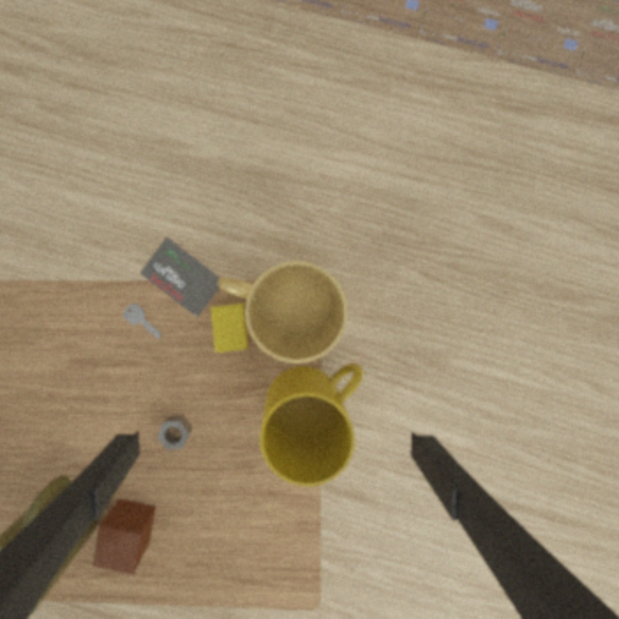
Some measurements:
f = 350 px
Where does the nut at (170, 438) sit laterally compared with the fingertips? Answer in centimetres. 12.3 centimetres to the left
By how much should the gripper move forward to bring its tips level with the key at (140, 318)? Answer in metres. 0.297 metres
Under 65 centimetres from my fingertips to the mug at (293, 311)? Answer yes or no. yes
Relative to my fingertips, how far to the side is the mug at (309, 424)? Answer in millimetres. 39 millimetres to the right
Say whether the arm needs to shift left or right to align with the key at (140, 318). left
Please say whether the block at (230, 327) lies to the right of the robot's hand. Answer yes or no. no
